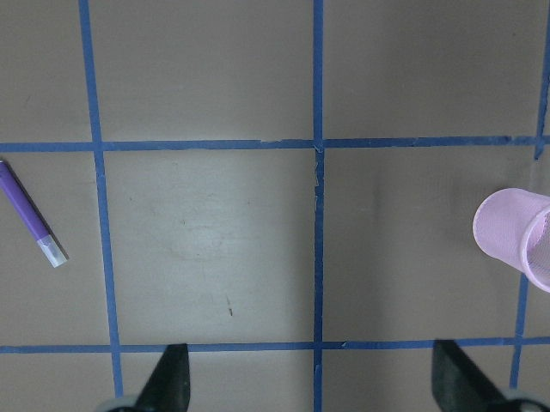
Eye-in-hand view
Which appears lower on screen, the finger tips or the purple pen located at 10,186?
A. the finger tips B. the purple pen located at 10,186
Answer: A
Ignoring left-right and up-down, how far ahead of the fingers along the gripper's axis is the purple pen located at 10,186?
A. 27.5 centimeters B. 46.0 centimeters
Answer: A
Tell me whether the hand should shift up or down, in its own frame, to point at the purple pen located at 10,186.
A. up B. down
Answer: A
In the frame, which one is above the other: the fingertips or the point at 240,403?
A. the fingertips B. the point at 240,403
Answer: A
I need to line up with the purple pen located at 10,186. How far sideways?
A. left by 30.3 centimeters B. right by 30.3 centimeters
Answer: A
